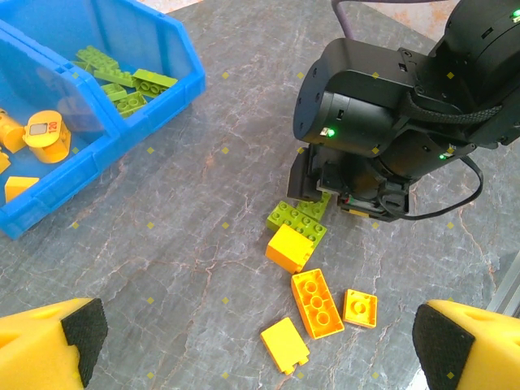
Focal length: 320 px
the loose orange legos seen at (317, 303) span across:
36mm
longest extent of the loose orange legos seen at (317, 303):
65mm
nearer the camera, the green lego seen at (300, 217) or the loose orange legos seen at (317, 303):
the loose orange legos
